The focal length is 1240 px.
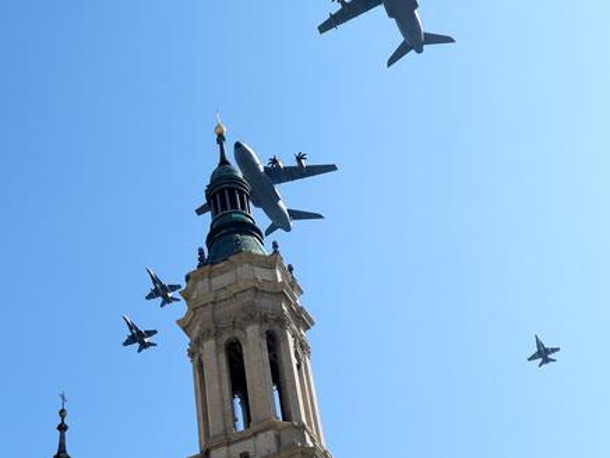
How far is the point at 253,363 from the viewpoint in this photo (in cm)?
4816

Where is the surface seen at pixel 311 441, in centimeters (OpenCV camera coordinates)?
(25, 785, 4575)

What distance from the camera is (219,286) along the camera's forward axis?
5186 cm

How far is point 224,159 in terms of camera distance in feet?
200

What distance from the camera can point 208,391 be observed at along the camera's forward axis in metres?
48.2

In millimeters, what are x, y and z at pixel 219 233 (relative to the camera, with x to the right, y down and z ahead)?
(-3657, 253, 55712)

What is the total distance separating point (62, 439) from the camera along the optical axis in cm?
5741

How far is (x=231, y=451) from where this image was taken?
46.0 meters

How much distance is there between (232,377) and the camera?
49.3 meters

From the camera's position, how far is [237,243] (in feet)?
178

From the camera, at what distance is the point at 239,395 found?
4917 centimetres
